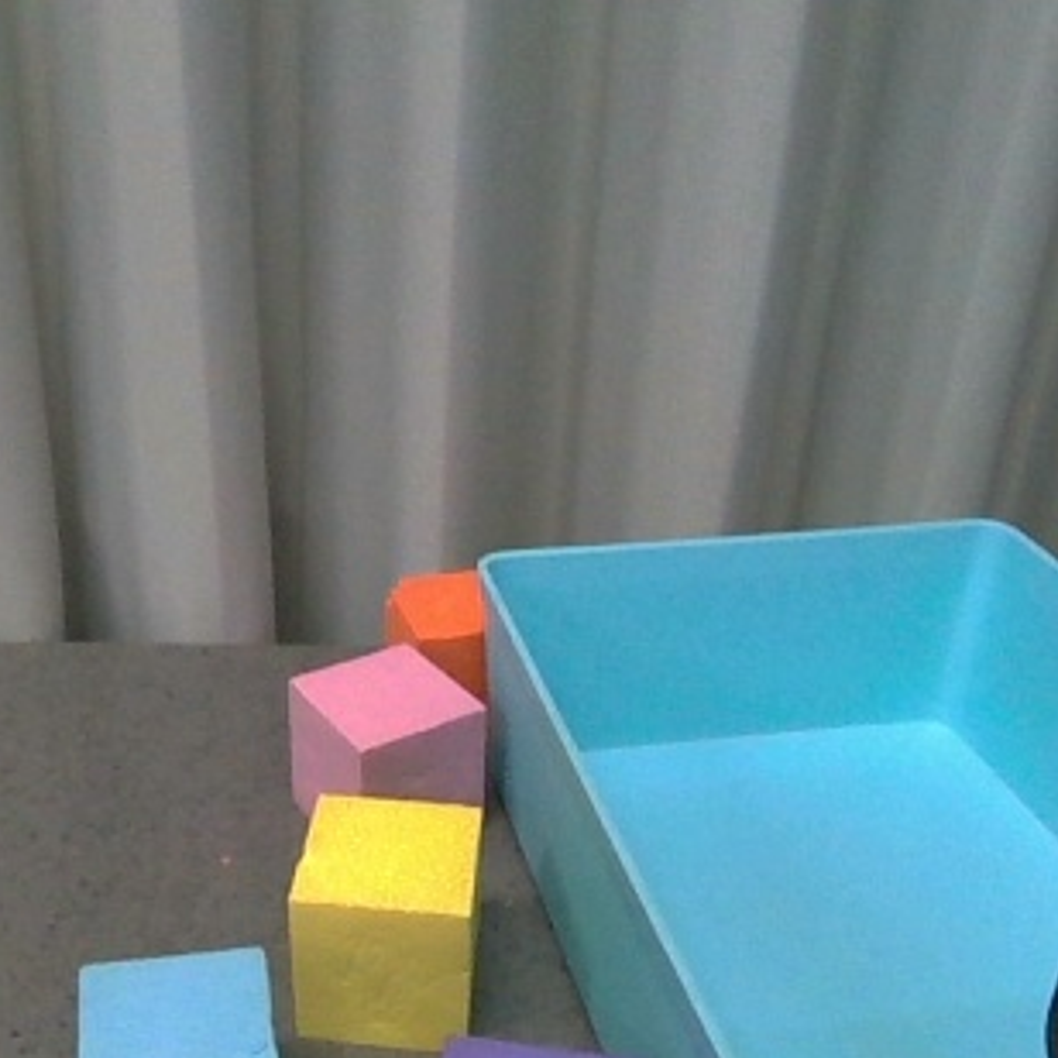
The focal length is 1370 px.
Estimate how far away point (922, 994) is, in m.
0.487
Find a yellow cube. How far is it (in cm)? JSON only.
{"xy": [383, 912], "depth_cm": 43.4}
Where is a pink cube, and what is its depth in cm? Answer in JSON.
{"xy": [389, 726], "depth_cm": 52.9}
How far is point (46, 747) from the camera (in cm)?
63.5
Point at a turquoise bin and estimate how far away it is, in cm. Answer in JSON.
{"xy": [833, 778], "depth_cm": 60.4}
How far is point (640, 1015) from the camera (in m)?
0.405
